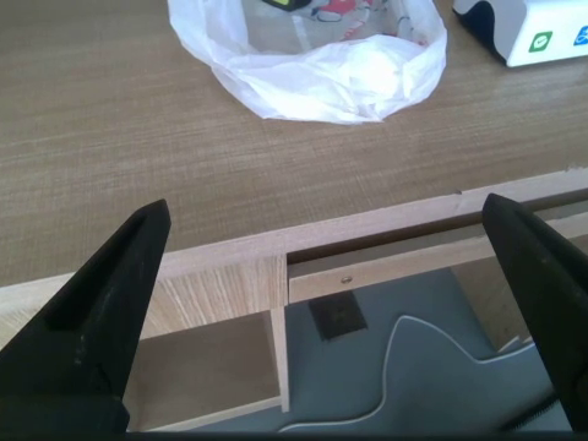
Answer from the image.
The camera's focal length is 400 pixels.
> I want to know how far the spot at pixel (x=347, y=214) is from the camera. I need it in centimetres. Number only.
26.8
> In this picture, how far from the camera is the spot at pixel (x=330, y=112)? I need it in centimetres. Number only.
29.2
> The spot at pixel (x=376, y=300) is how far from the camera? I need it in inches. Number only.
40.2
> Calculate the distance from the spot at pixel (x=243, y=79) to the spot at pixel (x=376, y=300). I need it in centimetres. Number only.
83.1
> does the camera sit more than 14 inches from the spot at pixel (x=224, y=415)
yes
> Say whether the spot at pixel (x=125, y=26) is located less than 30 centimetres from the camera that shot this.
no
